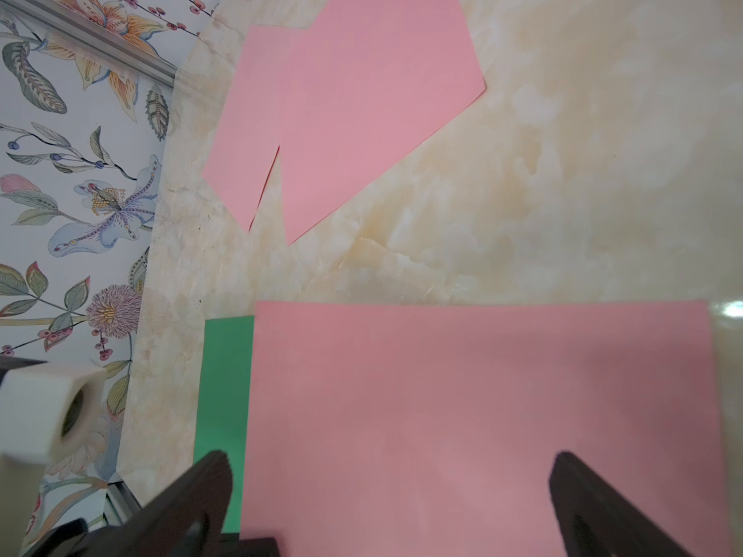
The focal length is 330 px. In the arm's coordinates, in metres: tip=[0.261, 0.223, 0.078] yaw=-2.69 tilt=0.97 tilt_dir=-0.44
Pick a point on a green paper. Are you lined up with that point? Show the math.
Green paper: pixel (220, 410)
Spot straight below the gripper: (496, 441)
Gap right in the image ≈ -0.271 m
Gap up in the image ≈ -0.010 m (measured in the arm's xy plane; from this camera angle, the point appears above the landing spot)
Image right, in the arm's axes = (cos(yaw), sin(yaw)) = (cos(-2.69), sin(-2.69)) = (-0.900, -0.436)
Image up, in the arm's axes = (-sin(yaw), cos(yaw)) = (0.436, -0.900)
Move = gap right × image right + gap up × image up = -0.271 × (-0.900, -0.436) + (-0.010) × (0.436, -0.900) = (0.240, 0.127) m
New position = tip + move = (0.261, 0.223) + (0.240, 0.127) = (0.501, 0.350) m
Distance to move = √(0.240² + 0.127²) = 0.272 m
Lined up (within 0.02 m)? 0.272 ≥ 0.02, so no
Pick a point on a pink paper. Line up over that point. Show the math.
Pink paper: pixel (416, 410)
Spot straight below the gripper: (496, 441)
Gap right in the image ≈ -0.040 m
Gap up in the image ≈ 0.009 m
Image right, in the arm's axes = (cos(yaw), sin(yaw)) = (cos(-2.69), sin(-2.69)) = (-0.900, -0.436)
Image up, in the arm's axes = (-sin(yaw), cos(yaw)) = (0.436, -0.900)
Move = gap right × image right + gap up × image up = -0.040 × (-0.900, -0.436) + 0.009 × (0.436, -0.900) = (0.040, 0.009) m
New position = tip + move = (0.261, 0.223) + (0.040, 0.009) = (0.301, 0.232) m
Distance to move = √(0.040² + 0.009²) = 0.041 m
Lined up already (within 0.02 m)? 0.041 ≥ 0.02, so no
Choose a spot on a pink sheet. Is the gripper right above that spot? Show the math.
Pink sheet: pixel (244, 150)
Spot straight below the gripper: (496, 441)
Gap right in the image ≈ -0.278 m
Gap up in the image ≈ 0.250 m
Image right, in the arm's axes = (cos(yaw), sin(yaw)) = (cos(-2.69), sin(-2.69)) = (-0.900, -0.436)
Image up, in the arm's axes = (-sin(yaw), cos(yaw)) = (0.436, -0.900)
Move = gap right × image right + gap up × image up = -0.278 × (-0.900, -0.436) + 0.250 × (0.436, -0.900) = (0.359, -0.104) m
New position = tip + move = (0.261, 0.223) + (0.359, -0.104) = (0.620, 0.119) m
Distance to move = √(0.359² + (-0.104)²) = 0.374 m
Lined up (within 0.02 m)? 0.374 ≥ 0.02, so no
